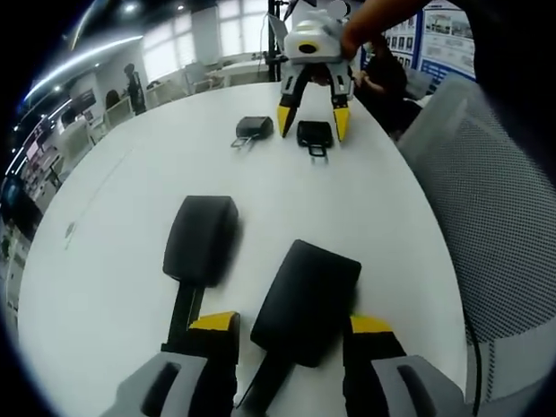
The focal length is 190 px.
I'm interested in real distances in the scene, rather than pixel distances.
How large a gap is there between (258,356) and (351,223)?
0.445 feet

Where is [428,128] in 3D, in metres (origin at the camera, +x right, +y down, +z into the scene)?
(0.218, -0.125, 0.198)

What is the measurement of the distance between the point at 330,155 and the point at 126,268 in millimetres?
280

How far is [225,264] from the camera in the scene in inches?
5.78

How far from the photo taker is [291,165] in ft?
0.754

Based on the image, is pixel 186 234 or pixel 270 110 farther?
pixel 270 110

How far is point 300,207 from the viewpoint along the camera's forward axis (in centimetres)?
18.2

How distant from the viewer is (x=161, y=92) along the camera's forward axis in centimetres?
289.4

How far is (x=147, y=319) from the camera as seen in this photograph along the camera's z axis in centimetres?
11.2

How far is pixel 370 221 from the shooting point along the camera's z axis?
0.166 meters

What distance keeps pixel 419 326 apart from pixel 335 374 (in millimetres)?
75

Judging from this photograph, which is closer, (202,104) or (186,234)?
(186,234)

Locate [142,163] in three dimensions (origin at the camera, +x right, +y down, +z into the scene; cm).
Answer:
(-25.7, -9.0, 28.6)

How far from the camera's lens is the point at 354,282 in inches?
4.03

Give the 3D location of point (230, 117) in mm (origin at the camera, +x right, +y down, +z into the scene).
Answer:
(-103, -200, 371)

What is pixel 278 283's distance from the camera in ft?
0.352

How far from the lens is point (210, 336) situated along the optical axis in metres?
0.072

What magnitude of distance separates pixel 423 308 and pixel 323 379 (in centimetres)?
9.7

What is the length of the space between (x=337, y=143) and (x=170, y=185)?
0.244m

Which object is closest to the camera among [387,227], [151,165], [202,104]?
[387,227]

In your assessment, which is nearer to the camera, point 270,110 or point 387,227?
point 387,227

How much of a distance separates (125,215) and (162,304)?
0.499 feet

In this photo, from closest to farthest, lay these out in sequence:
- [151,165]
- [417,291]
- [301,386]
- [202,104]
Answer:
[301,386] < [417,291] < [151,165] < [202,104]
